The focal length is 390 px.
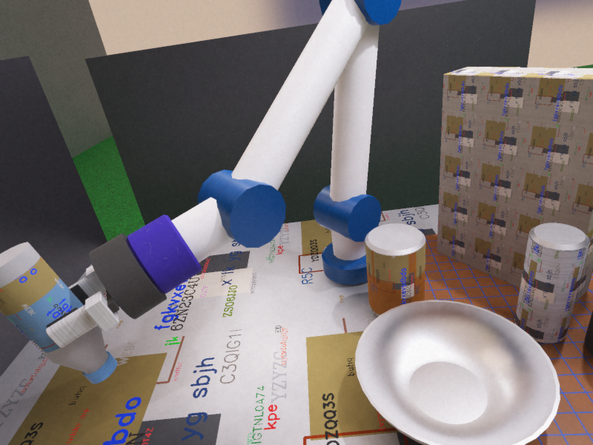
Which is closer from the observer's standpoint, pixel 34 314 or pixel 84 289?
pixel 34 314

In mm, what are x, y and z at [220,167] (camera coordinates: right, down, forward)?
(-194, -139, 994)

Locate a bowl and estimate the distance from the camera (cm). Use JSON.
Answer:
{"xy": [456, 375], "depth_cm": 42.3}

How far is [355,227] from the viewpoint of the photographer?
1.797 ft

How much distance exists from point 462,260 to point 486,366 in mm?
206

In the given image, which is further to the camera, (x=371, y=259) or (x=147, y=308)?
(x=371, y=259)

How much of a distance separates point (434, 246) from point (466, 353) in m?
0.238

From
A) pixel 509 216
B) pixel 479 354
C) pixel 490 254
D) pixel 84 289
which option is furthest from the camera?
pixel 490 254

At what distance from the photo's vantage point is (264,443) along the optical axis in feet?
1.286

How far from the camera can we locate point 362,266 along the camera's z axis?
1.898ft

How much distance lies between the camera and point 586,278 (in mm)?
493

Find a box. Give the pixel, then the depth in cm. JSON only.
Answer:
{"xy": [514, 163], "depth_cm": 47.6}

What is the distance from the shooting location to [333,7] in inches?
17.87

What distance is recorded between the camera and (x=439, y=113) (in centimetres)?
93.5

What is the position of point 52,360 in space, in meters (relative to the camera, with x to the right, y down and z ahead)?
(-0.228, 0.129, 0.365)

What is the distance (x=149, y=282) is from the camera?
0.364 m

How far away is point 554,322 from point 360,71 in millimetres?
365

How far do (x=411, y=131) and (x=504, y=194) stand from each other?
19.32 inches

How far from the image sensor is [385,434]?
1.258 ft

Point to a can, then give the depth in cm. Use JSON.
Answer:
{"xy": [395, 266], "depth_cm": 46.7}
